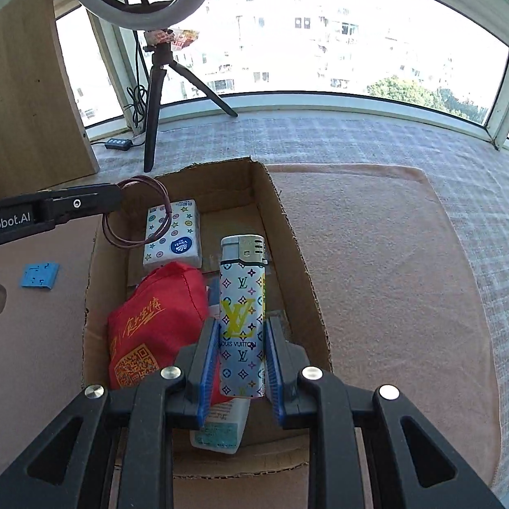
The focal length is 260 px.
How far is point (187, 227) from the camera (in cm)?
24.1
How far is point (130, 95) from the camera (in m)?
0.346
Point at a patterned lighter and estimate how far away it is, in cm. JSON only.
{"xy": [242, 262], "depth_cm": 12.6}
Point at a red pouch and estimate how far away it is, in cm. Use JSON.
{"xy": [165, 314], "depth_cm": 15.4}
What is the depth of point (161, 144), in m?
0.392
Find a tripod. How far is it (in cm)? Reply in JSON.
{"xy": [162, 56], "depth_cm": 26.2}
